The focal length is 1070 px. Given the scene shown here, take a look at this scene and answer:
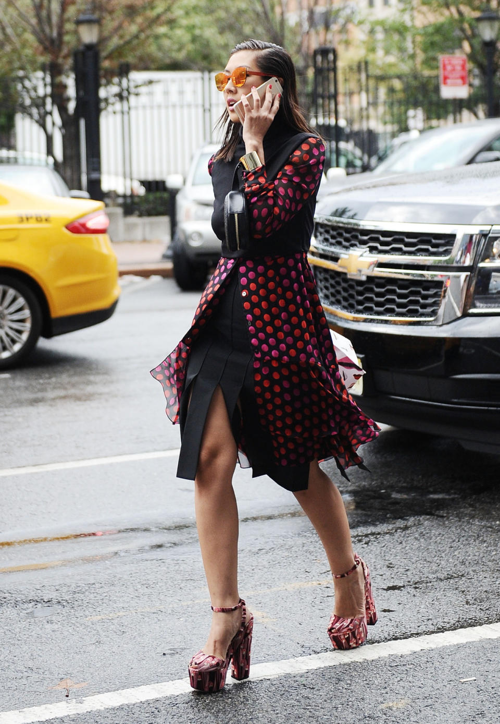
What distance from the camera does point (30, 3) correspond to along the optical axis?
23.4 meters

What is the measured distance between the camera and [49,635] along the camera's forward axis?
11.4 feet

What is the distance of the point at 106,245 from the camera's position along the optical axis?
27.5 ft

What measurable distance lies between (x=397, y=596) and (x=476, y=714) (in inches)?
33.1

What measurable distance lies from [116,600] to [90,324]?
4761mm

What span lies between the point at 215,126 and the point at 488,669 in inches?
72.4

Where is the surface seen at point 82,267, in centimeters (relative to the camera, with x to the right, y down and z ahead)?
(-127, -72, 812)

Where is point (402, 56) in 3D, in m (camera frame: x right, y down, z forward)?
(5.20, -10.42, 36.69)

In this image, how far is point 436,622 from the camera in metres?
3.51

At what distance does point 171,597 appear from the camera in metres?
3.77

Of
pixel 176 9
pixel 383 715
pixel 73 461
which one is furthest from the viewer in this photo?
pixel 176 9

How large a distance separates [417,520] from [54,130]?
20.1 metres

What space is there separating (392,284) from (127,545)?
1610 mm

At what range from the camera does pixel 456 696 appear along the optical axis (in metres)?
3.01

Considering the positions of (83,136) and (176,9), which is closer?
(83,136)

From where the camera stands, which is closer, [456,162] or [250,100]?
[250,100]

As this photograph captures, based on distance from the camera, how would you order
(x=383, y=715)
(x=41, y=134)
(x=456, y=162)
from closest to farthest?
(x=383, y=715)
(x=456, y=162)
(x=41, y=134)

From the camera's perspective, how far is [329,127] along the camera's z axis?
18672 mm

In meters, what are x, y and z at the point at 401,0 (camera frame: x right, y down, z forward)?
(4.58, -10.93, 32.50)

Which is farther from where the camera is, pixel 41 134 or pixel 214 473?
pixel 41 134

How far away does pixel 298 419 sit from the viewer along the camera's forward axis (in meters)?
3.06

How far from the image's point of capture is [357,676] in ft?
10.3

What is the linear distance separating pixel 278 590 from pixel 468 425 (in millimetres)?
1246
